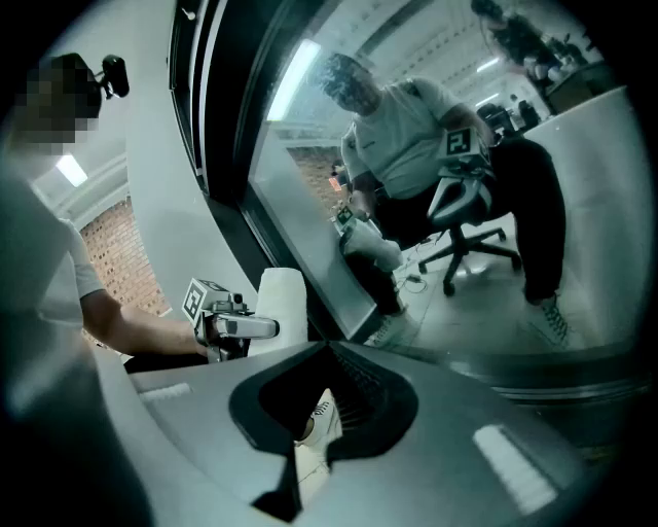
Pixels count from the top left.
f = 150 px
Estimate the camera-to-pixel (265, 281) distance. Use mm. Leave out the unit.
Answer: 219
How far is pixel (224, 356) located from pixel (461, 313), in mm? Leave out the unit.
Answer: 811
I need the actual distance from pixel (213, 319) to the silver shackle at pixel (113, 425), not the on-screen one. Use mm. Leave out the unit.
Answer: Silver shackle not found
